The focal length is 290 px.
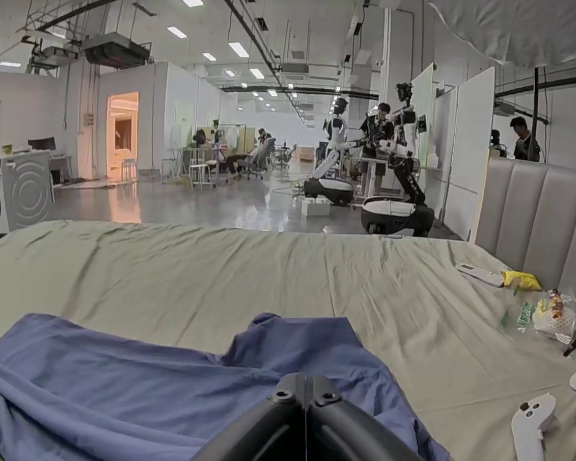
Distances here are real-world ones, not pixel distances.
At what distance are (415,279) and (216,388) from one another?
1.812 feet

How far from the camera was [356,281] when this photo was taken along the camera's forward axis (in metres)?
0.662

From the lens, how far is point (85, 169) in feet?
20.845

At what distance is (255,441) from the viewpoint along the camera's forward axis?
6.2cm

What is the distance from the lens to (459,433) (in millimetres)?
247

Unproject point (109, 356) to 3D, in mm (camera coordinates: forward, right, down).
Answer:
(356, -272, 181)

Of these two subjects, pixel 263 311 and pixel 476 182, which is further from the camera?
pixel 476 182

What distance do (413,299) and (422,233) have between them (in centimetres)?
226.3

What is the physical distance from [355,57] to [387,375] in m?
7.929

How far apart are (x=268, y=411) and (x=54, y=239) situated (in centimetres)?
116.3

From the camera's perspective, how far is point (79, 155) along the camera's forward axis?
6062mm

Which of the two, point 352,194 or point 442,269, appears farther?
point 352,194

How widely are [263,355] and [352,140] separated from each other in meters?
4.065

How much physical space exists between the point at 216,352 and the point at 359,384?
0.212 m

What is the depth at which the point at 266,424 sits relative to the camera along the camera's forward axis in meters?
0.070

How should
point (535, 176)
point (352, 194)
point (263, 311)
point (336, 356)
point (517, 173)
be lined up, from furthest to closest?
point (352, 194), point (517, 173), point (535, 176), point (263, 311), point (336, 356)

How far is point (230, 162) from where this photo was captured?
21.551 ft

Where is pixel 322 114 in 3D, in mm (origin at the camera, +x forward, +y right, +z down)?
(7014, 836, -2957)

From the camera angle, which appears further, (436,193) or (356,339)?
(436,193)

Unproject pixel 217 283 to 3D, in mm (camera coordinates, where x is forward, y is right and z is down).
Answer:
(619, -157, 114)

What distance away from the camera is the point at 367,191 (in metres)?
4.214

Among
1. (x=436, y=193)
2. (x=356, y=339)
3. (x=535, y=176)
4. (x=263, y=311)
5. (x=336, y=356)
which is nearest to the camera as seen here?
(x=336, y=356)

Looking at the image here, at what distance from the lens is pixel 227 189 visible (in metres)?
5.192
